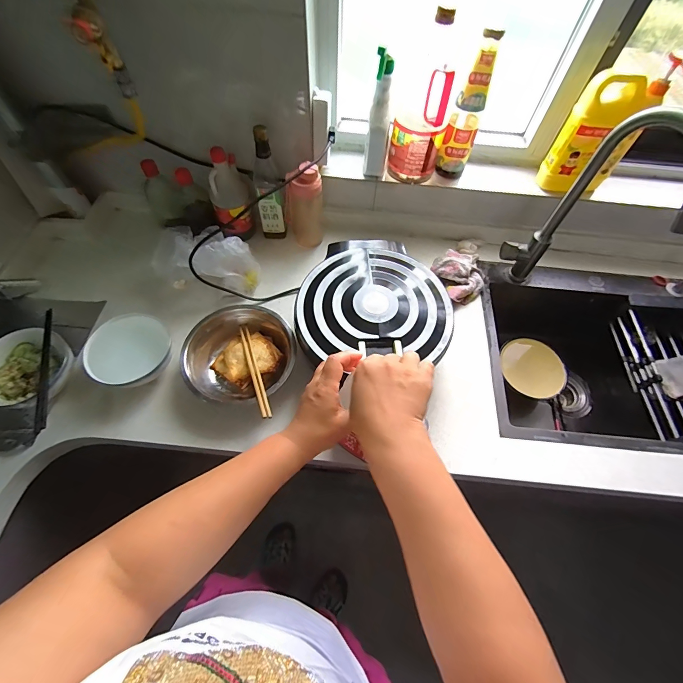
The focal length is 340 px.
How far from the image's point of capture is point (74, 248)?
0.988 m

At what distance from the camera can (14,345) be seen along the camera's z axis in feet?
2.225

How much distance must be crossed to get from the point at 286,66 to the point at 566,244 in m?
0.924

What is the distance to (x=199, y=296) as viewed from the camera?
0.803 m

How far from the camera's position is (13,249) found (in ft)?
2.734

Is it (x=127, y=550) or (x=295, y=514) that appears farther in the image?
(x=295, y=514)

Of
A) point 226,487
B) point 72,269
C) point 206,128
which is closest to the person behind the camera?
point 226,487

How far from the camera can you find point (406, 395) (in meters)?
0.328

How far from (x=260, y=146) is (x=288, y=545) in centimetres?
122.4

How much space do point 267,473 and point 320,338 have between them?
0.958ft

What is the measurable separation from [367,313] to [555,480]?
0.451 m

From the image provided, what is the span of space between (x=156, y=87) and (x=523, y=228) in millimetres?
881

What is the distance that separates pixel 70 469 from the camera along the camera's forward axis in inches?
27.99

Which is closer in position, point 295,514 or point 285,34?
point 285,34

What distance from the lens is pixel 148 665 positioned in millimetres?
213

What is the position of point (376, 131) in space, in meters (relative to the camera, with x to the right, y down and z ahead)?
(0.074, -0.446, 0.726)

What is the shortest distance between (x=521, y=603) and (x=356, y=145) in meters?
0.921

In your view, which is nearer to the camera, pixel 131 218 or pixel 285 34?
pixel 285 34

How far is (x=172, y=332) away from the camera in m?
0.806

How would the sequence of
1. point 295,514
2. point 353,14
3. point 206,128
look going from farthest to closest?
point 295,514 > point 206,128 > point 353,14

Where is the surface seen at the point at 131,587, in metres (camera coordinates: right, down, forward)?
(-0.170, 0.200, 0.277)

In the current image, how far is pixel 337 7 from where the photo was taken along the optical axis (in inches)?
25.12

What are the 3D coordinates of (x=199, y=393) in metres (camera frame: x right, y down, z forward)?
(-0.265, 0.096, 0.637)
